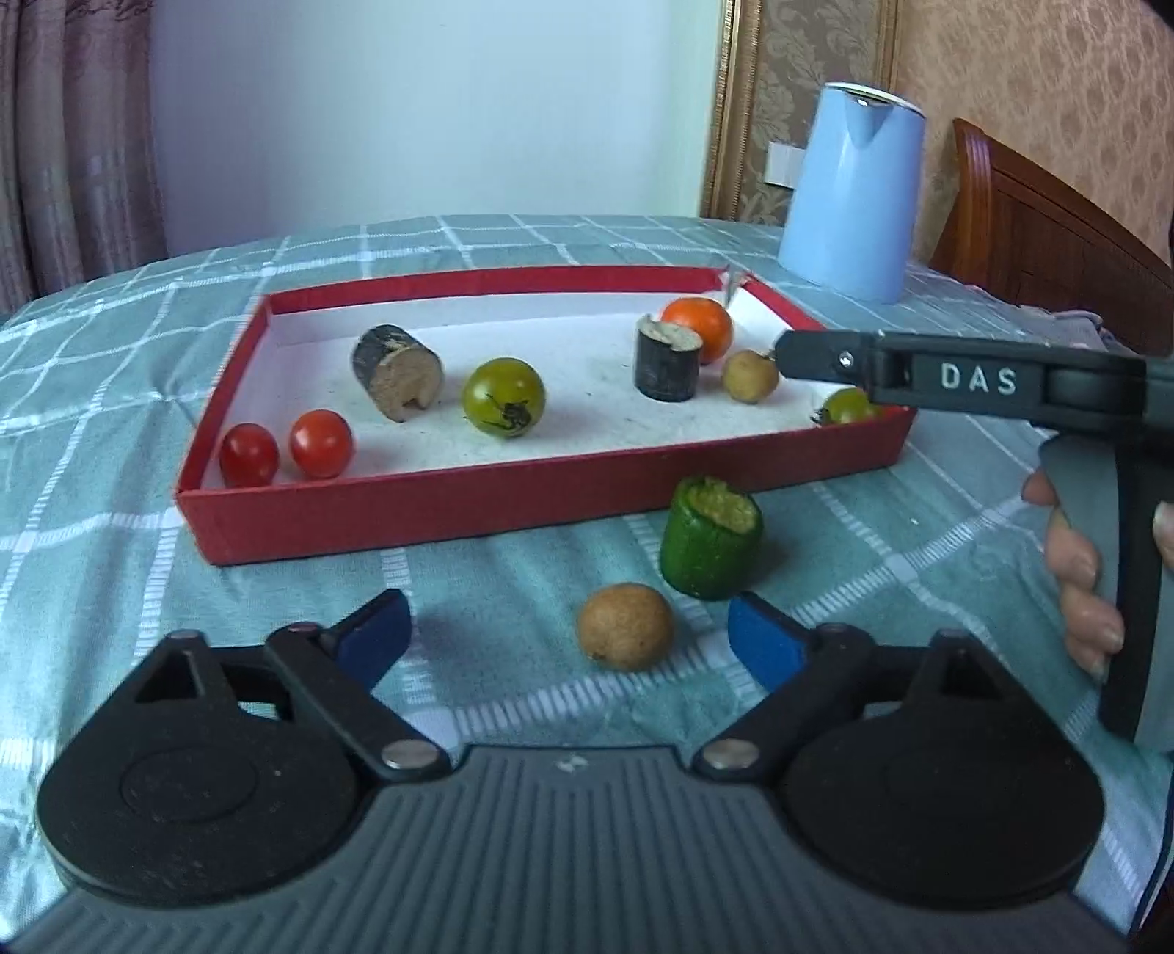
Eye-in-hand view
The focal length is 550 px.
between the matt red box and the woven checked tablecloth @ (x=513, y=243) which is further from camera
woven checked tablecloth

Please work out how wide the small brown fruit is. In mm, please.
27

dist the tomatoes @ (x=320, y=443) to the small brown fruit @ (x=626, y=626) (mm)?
129

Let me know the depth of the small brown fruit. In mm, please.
141

